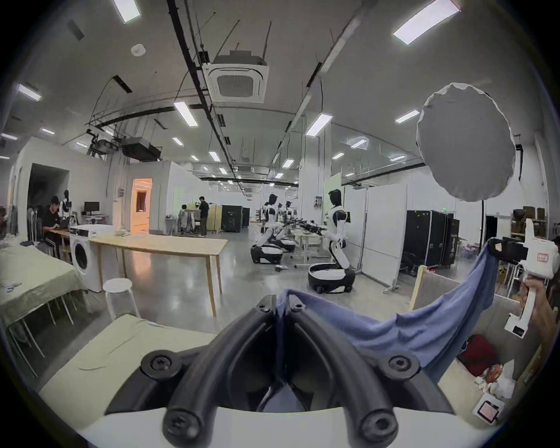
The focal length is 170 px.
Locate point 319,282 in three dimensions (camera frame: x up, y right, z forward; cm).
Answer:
(-82.6, 56.2, 224.0)

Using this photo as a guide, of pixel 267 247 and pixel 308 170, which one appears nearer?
pixel 267 247

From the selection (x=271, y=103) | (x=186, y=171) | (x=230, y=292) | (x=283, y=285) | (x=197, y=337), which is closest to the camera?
(x=197, y=337)

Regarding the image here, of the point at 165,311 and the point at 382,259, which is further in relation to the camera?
the point at 382,259

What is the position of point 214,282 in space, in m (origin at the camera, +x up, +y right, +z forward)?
(-0.944, -1.074, 2.460)

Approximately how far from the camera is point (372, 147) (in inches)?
264.08

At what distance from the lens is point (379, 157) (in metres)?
7.13

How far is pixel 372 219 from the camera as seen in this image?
285.6 cm

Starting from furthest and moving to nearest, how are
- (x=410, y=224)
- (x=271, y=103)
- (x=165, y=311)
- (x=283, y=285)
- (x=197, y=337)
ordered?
(x=271, y=103), (x=410, y=224), (x=283, y=285), (x=165, y=311), (x=197, y=337)

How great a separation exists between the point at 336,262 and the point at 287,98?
527.2 cm

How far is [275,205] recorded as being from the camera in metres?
3.77

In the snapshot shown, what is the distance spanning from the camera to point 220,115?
5.55m

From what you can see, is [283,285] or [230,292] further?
[283,285]

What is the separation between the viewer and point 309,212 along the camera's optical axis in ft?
18.71

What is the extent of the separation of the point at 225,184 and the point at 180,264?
5.40 metres

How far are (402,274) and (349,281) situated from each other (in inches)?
74.92

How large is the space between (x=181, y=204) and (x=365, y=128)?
8.60 m

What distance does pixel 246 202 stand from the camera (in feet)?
25.85

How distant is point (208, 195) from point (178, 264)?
5.33 m

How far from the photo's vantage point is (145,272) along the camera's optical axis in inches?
91.43

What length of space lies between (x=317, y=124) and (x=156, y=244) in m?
4.04

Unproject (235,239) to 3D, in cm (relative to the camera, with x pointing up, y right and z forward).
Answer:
(-58.2, -177.0, 635.2)

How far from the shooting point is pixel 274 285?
2517 millimetres
